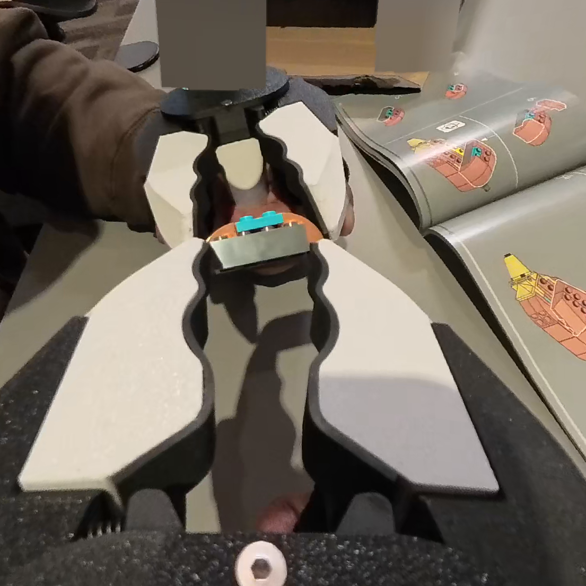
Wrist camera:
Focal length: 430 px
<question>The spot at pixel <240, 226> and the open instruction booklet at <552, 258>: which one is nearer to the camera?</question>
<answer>the spot at pixel <240, 226></answer>
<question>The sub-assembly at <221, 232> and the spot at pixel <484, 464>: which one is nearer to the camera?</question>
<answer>the spot at pixel <484, 464></answer>
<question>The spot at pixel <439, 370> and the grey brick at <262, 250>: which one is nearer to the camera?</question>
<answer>the spot at pixel <439, 370></answer>
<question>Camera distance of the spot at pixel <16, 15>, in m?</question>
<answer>0.333 meters</answer>
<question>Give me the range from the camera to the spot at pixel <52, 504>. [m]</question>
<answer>0.059 meters</answer>
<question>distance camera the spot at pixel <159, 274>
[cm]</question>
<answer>10.6 centimeters</answer>
